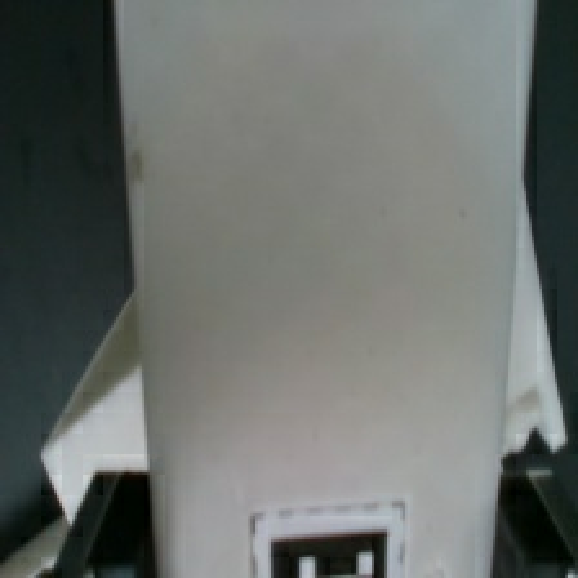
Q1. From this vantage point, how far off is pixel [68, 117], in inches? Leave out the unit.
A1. 8.5

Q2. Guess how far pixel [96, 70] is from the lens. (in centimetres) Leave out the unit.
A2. 21.3

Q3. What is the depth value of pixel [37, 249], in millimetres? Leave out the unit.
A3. 227

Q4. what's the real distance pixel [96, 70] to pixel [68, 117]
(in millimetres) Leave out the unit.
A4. 21

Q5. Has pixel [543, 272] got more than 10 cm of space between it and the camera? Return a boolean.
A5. True

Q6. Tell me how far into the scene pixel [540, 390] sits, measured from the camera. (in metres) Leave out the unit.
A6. 0.248

